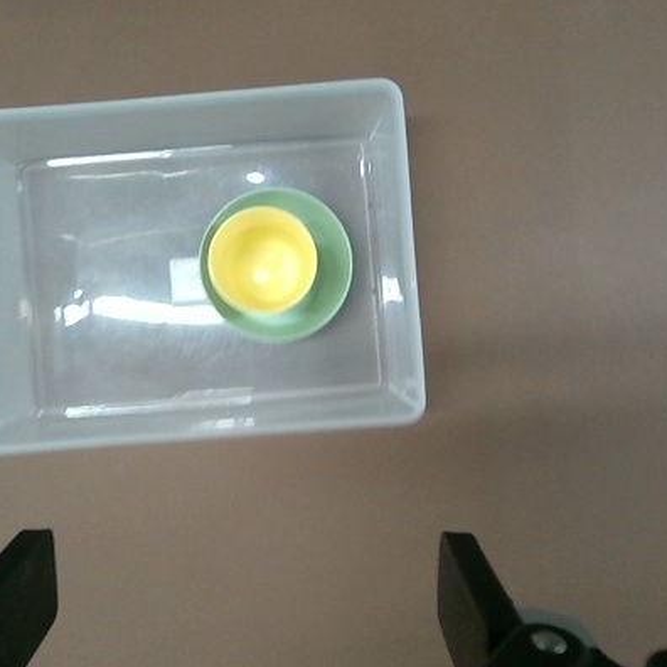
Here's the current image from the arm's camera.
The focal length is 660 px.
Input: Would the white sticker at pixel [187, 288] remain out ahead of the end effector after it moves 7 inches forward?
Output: Yes
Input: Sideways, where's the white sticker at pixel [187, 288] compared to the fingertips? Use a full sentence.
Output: Compared with the fingertips, the white sticker at pixel [187, 288] sits off to the side by 7.6 centimetres left.
